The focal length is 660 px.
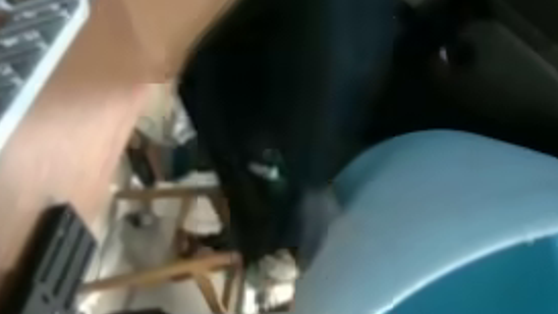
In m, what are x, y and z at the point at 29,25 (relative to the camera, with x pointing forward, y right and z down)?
(0.596, -0.227, -0.119)

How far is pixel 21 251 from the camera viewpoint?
1.917 ft

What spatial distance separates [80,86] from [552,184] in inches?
27.96

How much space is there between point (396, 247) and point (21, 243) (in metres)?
0.567

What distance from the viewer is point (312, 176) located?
11.4 cm

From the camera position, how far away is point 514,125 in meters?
0.167

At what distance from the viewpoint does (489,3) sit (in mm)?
161

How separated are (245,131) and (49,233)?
512 mm

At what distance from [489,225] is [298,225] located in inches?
1.76

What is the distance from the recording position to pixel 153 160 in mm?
2469

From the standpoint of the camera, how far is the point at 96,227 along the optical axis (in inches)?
28.04

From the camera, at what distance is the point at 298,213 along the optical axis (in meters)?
0.113

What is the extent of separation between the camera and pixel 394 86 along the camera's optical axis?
170mm

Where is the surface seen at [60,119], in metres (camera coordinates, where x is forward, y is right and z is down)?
(0.687, -0.229, -0.039)

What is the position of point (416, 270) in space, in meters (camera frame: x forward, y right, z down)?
(0.070, 0.014, 0.012)

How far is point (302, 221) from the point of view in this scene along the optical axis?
4.38 inches
